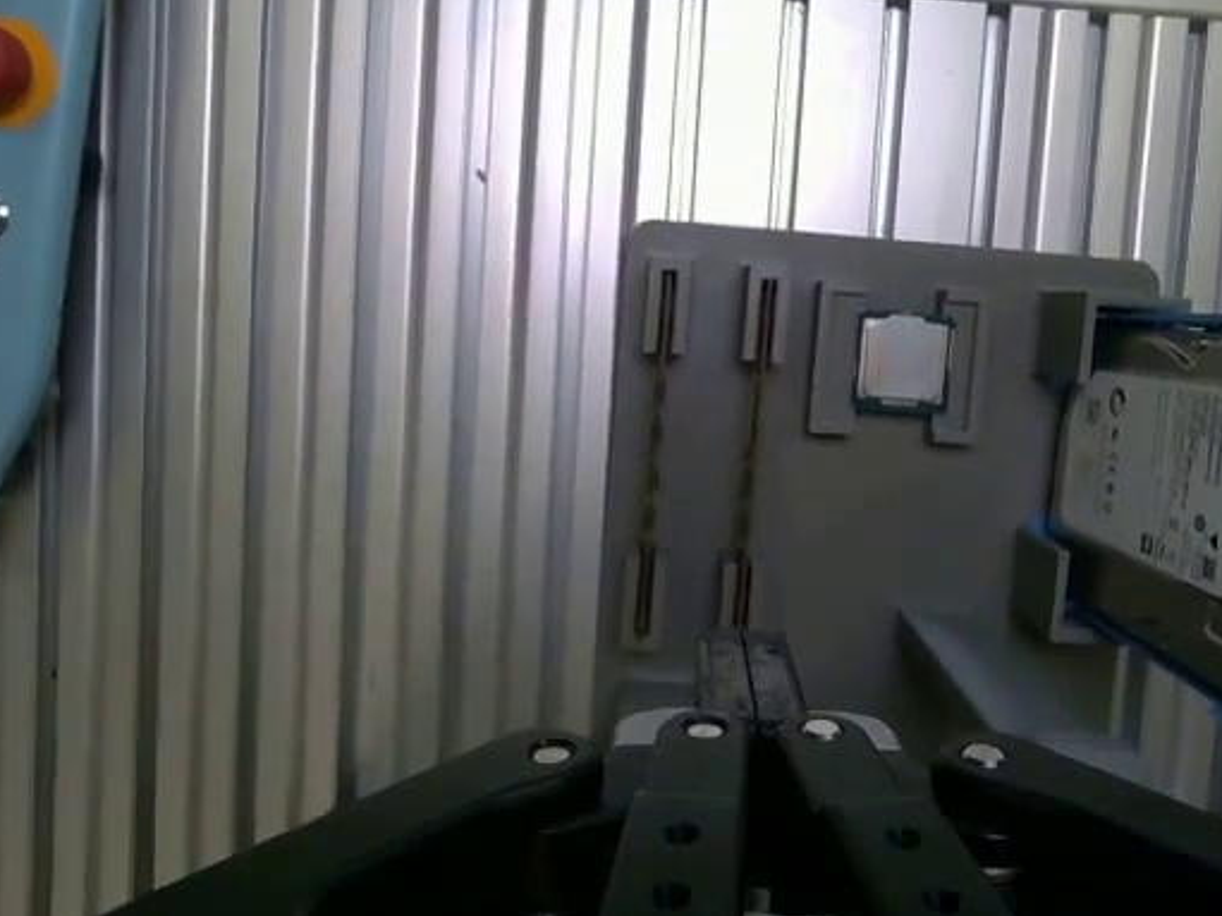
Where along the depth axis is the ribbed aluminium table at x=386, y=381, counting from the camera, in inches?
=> 14.4
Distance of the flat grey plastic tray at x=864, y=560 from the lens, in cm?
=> 36.8
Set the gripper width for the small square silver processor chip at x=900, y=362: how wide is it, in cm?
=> 3.3
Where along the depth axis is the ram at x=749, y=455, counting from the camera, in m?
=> 0.361
